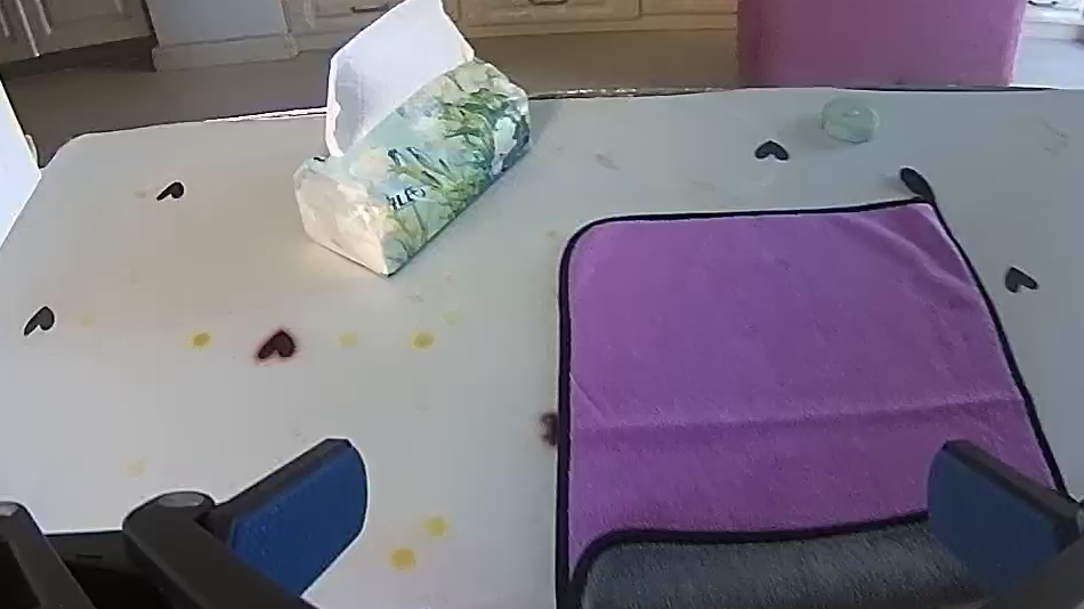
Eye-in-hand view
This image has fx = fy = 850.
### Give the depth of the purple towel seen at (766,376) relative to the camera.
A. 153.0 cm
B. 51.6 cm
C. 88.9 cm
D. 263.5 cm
B

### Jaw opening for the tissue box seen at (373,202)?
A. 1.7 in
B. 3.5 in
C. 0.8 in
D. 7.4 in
B

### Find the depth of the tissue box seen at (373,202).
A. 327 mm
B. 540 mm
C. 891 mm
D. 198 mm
B

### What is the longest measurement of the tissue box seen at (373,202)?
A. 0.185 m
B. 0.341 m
A

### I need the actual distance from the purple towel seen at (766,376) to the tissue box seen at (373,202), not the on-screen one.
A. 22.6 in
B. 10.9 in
B

